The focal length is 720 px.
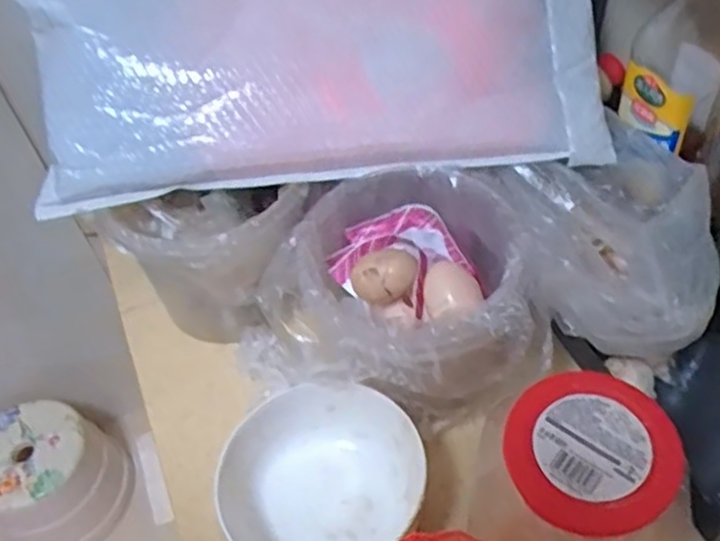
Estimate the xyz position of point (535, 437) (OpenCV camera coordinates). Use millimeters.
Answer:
(105, 101, 429)

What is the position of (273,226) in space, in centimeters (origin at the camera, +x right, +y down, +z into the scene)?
(-6.8, -3.5, 58.0)

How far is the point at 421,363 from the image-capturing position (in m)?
0.508

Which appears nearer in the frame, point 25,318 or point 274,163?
point 274,163

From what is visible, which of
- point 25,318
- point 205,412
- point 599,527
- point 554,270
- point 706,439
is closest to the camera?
point 599,527

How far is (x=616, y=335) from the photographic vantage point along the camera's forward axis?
1.631ft

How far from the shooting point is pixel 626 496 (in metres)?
0.399

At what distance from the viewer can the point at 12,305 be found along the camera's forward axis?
1176 millimetres

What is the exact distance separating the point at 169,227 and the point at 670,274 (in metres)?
0.399

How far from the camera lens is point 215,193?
596mm

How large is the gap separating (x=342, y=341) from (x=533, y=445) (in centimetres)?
14.5

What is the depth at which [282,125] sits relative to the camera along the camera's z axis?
1.839 feet

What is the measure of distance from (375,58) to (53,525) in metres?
1.152

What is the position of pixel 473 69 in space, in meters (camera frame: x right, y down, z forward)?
(0.093, -0.165, 0.589)

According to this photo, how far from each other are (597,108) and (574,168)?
0.183 ft

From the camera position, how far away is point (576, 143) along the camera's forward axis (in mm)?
606

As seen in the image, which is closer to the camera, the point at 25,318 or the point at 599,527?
the point at 599,527

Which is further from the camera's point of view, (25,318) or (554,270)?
(25,318)

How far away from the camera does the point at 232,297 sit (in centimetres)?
60.5

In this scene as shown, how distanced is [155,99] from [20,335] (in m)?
0.799

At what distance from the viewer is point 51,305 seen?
3.917ft

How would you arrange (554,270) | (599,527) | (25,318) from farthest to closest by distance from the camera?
(25,318), (554,270), (599,527)

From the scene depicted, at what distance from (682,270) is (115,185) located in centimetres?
42.4
